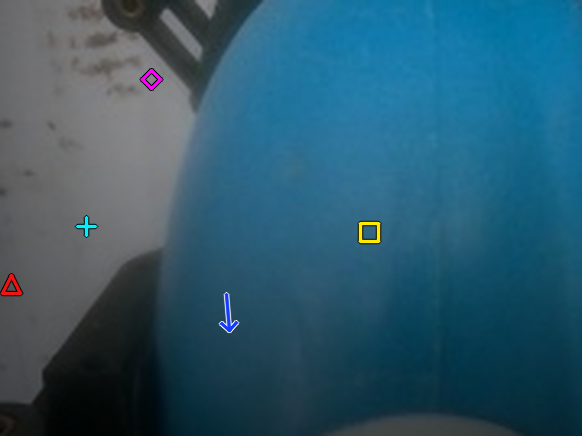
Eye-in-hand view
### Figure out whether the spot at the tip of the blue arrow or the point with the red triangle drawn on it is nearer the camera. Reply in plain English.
The closer one is the spot at the tip of the blue arrow.

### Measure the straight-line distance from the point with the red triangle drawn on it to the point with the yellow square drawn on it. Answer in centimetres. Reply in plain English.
~31.0cm

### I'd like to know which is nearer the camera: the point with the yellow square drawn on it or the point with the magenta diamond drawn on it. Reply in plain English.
I'd say the point with the yellow square drawn on it.

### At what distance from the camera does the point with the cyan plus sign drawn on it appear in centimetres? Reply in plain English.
Roughly 32.9cm from the viewpoint.

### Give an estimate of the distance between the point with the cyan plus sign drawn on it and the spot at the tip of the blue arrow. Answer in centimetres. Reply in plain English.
Best guess: 26.9cm.

